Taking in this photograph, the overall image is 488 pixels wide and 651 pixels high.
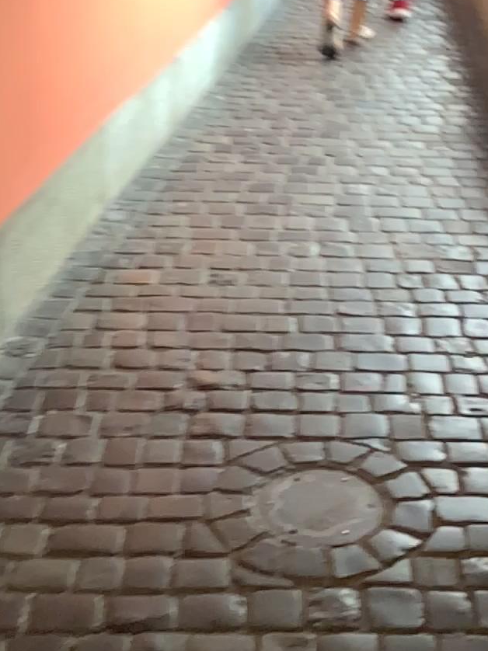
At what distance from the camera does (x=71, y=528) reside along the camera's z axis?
2.37m

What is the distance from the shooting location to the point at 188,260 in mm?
3405

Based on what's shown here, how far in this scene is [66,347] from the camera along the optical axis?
297 centimetres

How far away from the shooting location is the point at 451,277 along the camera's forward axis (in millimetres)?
3298

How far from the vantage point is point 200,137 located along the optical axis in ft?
14.1

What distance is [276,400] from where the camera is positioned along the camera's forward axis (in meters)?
2.76

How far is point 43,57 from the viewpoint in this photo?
3.23 metres

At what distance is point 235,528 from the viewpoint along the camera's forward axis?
2.36 meters

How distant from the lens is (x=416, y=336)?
301cm
